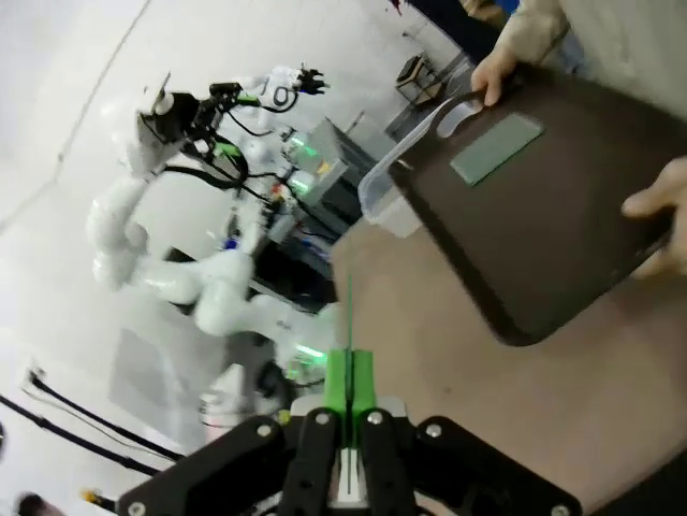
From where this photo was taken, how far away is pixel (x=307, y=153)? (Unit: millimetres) Looks like 2298 mm.
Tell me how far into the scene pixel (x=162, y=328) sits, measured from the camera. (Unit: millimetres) Looks like 2934 mm.
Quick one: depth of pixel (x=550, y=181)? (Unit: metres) 0.374 m from the camera.
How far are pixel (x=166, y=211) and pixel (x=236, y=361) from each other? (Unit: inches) I'd say 58.6 in.
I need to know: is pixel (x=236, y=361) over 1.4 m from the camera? Yes
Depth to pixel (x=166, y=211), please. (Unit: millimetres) That's 3212 mm.
